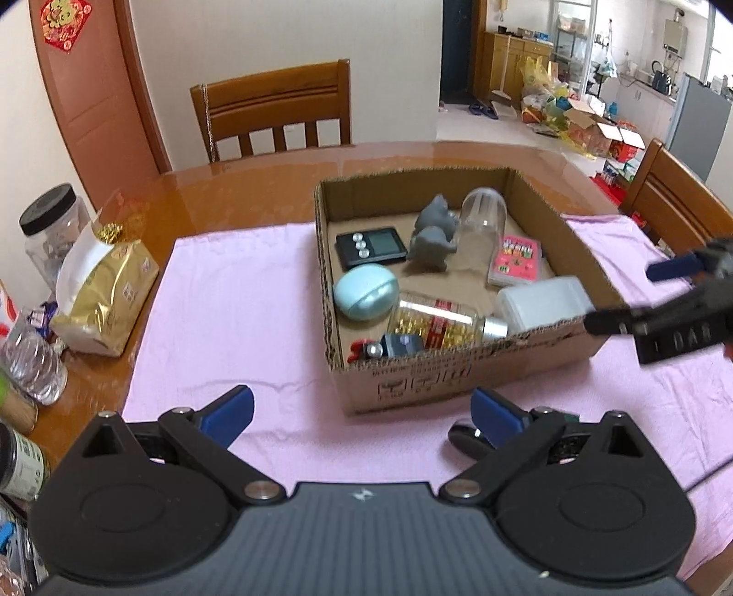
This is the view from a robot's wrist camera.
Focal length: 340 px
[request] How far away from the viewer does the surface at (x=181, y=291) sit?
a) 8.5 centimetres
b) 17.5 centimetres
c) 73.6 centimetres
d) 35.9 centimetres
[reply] d
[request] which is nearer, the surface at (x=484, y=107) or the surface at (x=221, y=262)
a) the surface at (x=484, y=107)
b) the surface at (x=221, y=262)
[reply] b
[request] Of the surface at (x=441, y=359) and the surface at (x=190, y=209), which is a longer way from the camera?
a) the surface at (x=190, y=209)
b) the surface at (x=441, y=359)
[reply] a
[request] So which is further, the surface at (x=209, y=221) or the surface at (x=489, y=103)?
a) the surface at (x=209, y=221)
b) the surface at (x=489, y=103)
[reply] b
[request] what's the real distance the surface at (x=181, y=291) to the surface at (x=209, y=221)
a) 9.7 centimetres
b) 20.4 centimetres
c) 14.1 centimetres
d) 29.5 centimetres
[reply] c
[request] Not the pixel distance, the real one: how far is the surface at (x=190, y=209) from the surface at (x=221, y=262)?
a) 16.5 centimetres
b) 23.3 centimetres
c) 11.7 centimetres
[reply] a
